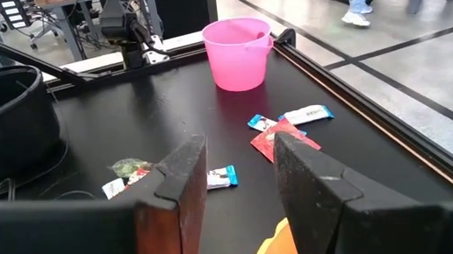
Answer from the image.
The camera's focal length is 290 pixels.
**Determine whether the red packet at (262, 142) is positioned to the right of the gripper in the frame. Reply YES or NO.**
YES

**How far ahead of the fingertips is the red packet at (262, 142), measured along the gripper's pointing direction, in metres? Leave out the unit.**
0.318

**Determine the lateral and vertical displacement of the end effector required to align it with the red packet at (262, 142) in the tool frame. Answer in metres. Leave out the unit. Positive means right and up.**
(0.071, -0.176)

